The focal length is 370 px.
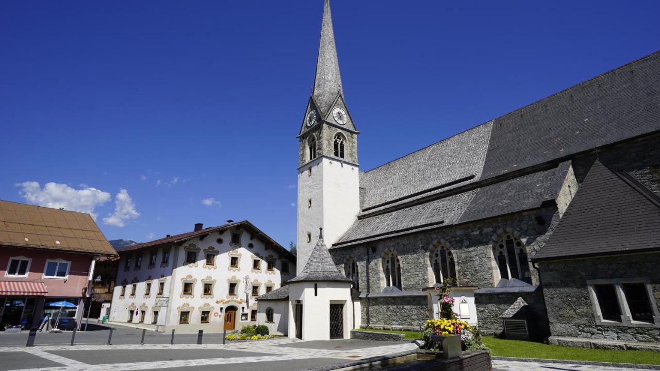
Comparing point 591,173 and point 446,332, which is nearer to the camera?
point 446,332

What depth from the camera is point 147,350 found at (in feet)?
54.6

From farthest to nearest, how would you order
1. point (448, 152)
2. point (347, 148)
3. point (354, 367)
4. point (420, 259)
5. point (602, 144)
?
point (347, 148)
point (448, 152)
point (420, 259)
point (602, 144)
point (354, 367)

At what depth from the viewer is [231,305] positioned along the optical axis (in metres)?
33.1

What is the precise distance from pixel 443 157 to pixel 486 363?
2184 centimetres

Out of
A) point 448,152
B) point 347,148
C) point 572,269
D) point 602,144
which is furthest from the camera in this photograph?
point 347,148

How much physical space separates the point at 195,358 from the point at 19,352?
23.3ft

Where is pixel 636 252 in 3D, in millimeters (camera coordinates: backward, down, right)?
(-13836, 2467, 11305)

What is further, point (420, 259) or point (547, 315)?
point (420, 259)

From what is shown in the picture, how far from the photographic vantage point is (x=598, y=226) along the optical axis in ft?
51.5

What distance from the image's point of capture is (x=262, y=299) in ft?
93.0

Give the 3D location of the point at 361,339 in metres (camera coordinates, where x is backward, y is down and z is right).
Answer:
(-21.88, 9.02, 1.82)

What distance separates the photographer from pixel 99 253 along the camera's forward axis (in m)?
29.1

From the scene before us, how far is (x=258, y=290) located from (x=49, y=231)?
1741 centimetres

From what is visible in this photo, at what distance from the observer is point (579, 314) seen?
15.0m

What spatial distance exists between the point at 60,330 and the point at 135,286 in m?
8.92

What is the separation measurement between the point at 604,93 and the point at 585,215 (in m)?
9.95

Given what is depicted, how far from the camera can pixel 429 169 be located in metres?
30.8

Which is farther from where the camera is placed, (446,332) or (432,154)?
(432,154)

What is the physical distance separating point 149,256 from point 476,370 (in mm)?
31728

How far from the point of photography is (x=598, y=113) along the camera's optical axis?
21312mm

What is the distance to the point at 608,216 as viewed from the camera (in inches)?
621

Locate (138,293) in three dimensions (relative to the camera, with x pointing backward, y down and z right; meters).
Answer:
(-33.78, 9.74, -17.23)
